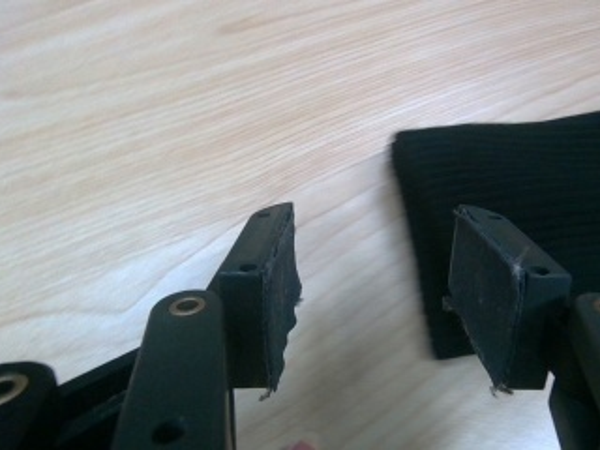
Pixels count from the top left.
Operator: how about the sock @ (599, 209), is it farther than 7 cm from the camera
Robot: Yep.
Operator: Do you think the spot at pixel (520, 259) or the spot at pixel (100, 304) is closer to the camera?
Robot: The spot at pixel (520, 259).
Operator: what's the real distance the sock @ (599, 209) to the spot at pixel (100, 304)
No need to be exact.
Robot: 17 cm.
